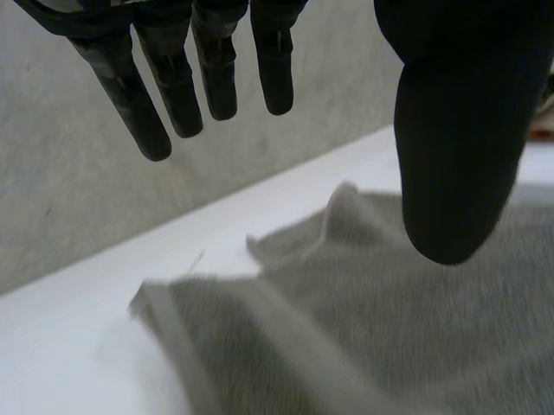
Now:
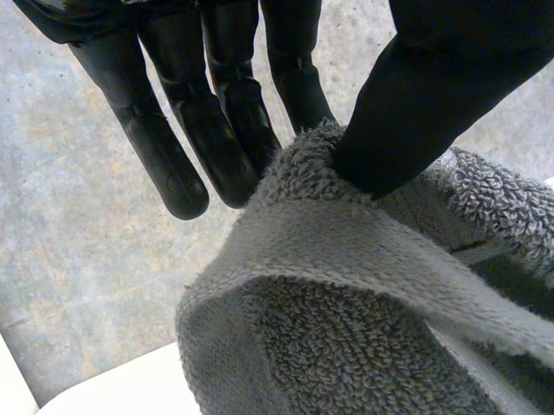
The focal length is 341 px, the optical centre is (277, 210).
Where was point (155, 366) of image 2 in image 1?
out of view
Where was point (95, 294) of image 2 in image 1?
out of view
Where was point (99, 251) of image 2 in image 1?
out of view
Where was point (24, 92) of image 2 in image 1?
out of view
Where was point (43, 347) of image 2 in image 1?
out of view
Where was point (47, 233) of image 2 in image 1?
out of view
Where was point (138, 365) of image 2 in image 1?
out of view
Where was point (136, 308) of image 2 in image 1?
out of view
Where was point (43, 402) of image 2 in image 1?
out of view
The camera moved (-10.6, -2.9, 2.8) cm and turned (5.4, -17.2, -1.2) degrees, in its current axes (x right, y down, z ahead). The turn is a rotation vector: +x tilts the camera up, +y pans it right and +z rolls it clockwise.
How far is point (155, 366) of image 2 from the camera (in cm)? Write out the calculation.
Same point in image 1: out of view, so can't triangulate
Estimated depth ≈ 54.2 cm
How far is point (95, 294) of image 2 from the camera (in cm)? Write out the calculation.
Same point in image 1: out of view, so can't triangulate
Estimated depth ≈ 57.3 cm
